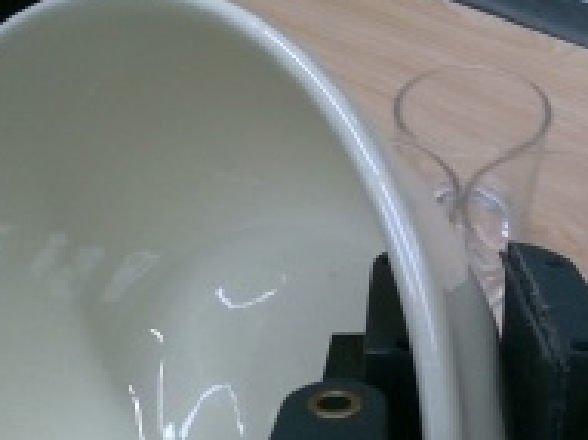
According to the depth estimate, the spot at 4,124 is 16 cm from the camera.
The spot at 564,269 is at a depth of 9 cm.
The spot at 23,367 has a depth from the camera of 18 cm.
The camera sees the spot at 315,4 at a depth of 57 cm.
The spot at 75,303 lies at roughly 18 cm from the camera.
